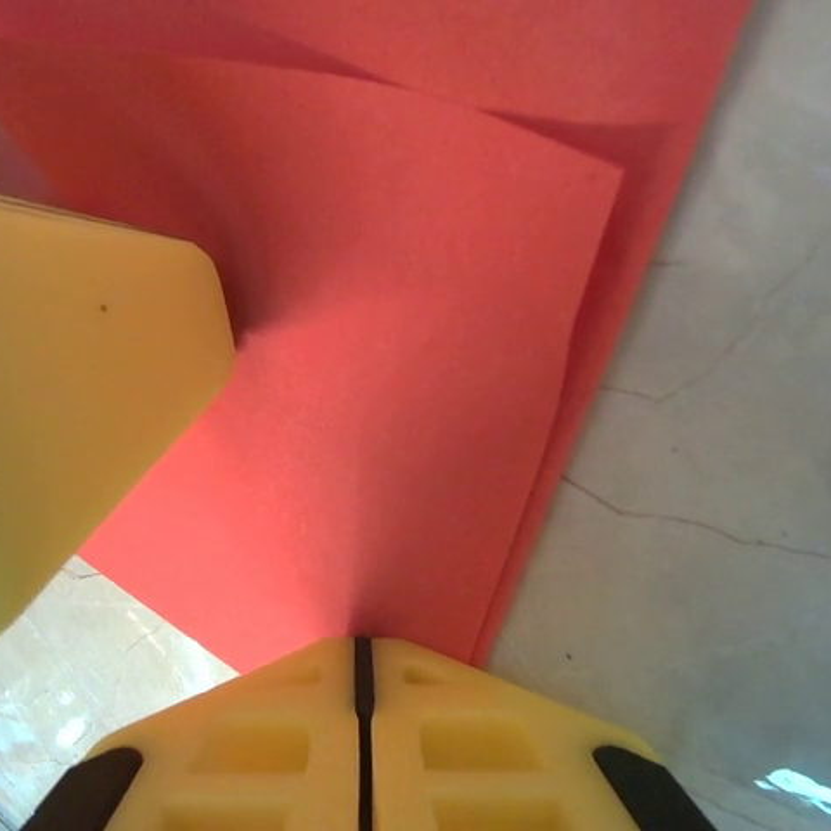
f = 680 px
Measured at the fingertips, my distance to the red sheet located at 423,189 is 6.4 cm.
